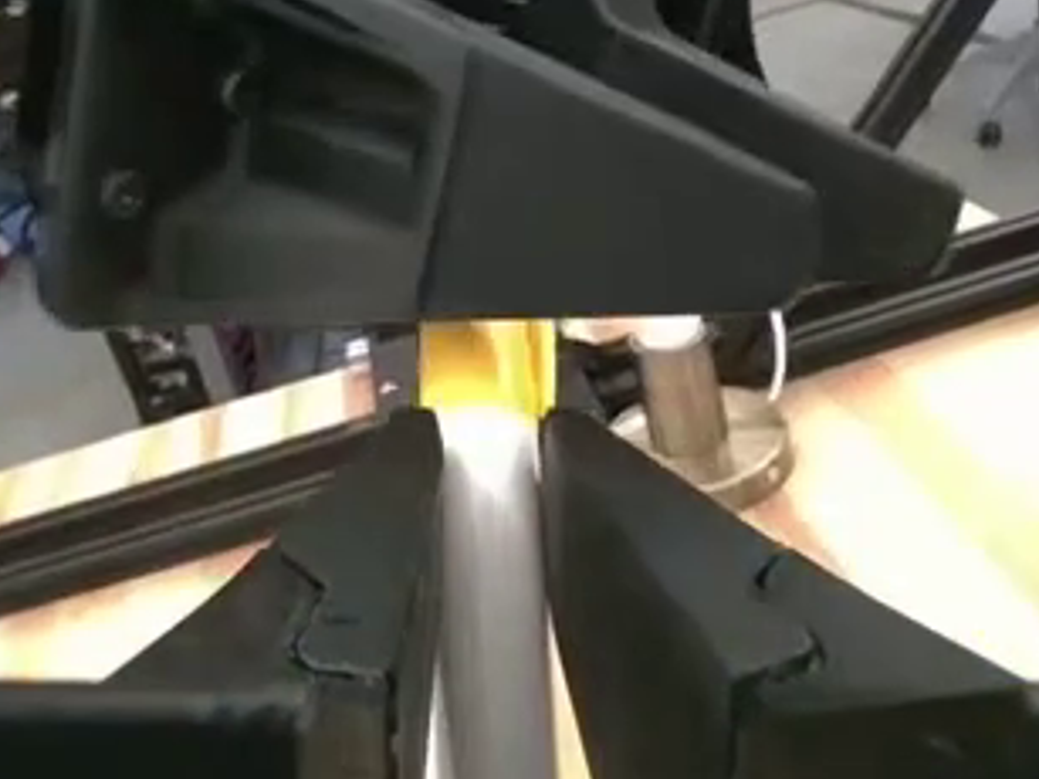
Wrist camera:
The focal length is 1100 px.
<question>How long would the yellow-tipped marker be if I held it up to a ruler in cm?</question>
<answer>1.3 cm</answer>
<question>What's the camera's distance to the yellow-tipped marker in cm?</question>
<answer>10.6 cm</answer>
